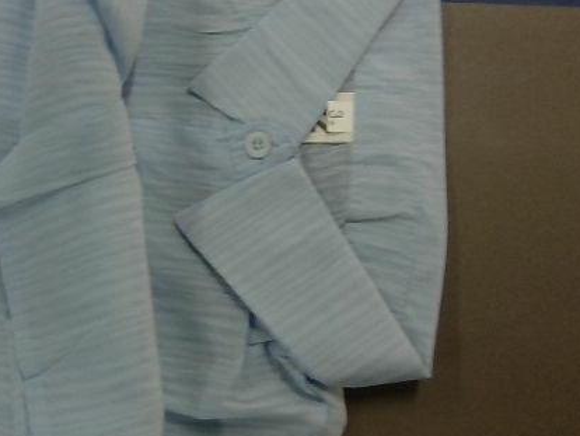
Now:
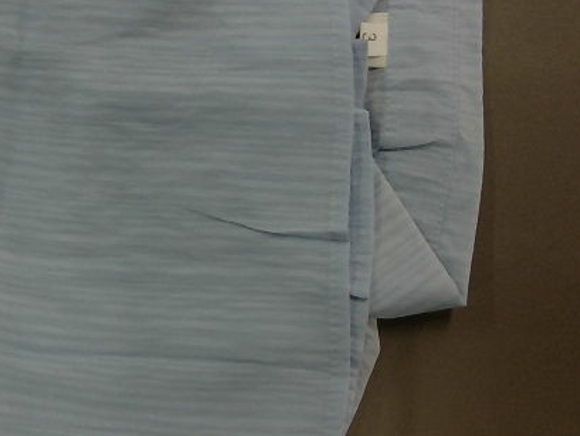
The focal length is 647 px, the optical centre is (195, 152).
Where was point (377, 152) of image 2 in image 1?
[343, 223]
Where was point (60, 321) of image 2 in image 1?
[28, 382]
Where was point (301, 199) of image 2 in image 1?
[269, 266]
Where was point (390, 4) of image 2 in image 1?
[355, 85]
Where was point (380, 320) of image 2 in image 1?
[346, 389]
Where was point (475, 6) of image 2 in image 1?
[437, 88]
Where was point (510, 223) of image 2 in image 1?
[474, 296]
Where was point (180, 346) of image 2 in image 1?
[144, 412]
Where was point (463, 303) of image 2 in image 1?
[426, 374]
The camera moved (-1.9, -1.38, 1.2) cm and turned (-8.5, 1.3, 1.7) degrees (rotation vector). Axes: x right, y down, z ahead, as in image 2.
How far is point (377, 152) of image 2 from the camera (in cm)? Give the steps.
Same point in image 1: (343, 223)
Lens distortion: small
Corrected for the turn = (343, 223) rotated by (8.5, -1.3, -1.7) degrees = (328, 122)
Shift in x = 328 - 377 = -49 px
Pixels from centre = 328 - 195 = 133 px
Depth = (focal length × move right - pixels from centre × move ahead) / shift = (647 × (-1.9) - 133 × 1.2) / (-49) = (-1229.3 - 159.6) / (-49) = -1388.9 / (-49) = 28.3 cm
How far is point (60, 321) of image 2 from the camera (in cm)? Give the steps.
Same point in image 1: (28, 382)
Lens distortion: small
Corrected for the turn = (28, 382) rotated by (8.5, -1.3, -1.7) degrees = (25, 284)
Shift in y = 284 - 321 = -37 px
Pixels from centre = 284 - 152 = 132 px
Depth = (focal length × move down - pixels from centre × move ahead) / shift = (647 × (-1.38) - 132 × 1.2) / (-37) = (-892.86 - 158.4) / (-37) = -1051.26 / (-37) = 28.4 cm
